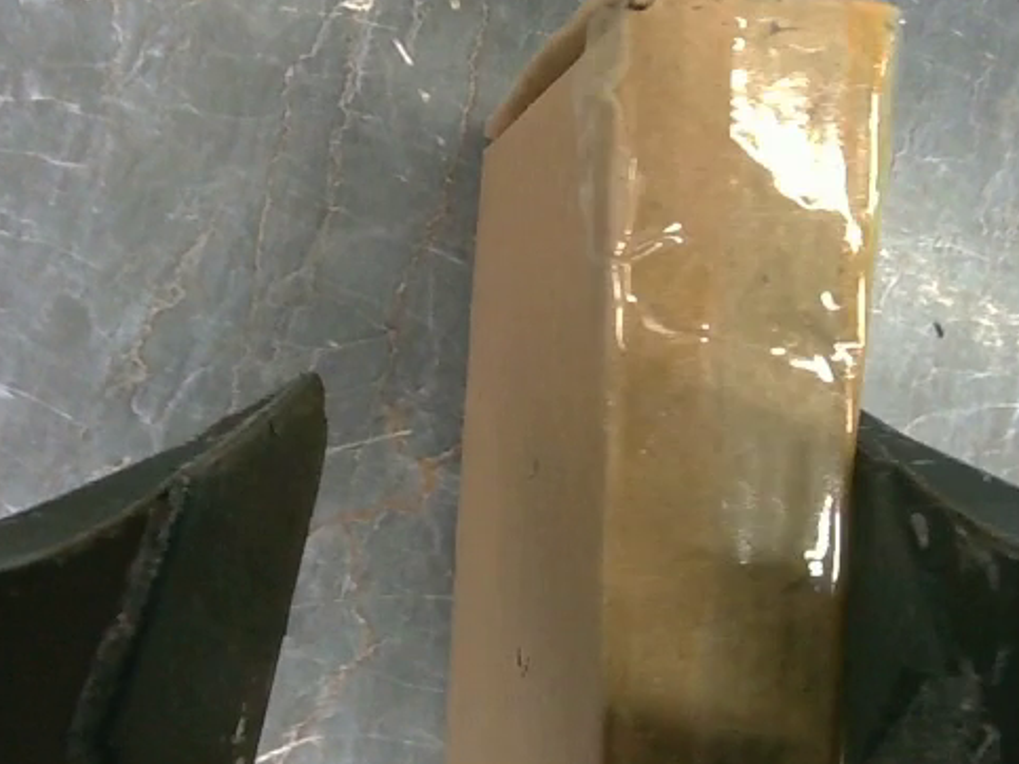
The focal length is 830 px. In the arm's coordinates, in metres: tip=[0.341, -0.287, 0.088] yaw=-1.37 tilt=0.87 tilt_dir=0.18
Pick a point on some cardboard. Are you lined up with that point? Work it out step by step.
Cardboard: pixel (682, 163)
Going straight down, the gripper lands at: (544, 399)
Offset right in the image: about 0.016 m
Offset up in the image: about 0.033 m
Image right, in the arm's axes = (cos(yaw), sin(yaw)) = (cos(-1.37), sin(-1.37)) = (0.199, -0.980)
Image up, in the arm's axes = (-sin(yaw), cos(yaw)) = (0.980, 0.199)
Move = offset right * image right + offset up * image up = 0.016 * (0.199, -0.980) + 0.033 * (0.980, 0.199) = (0.036, -0.009) m
Goal = tip + move = (0.341, -0.287) + (0.036, -0.009) = (0.377, -0.296) m
Distance to move = sqrt(0.036^2 + (-0.009)^2) = 0.037 m
Lined up (within 0.02 m)? 0.037 >= 0.02, so no
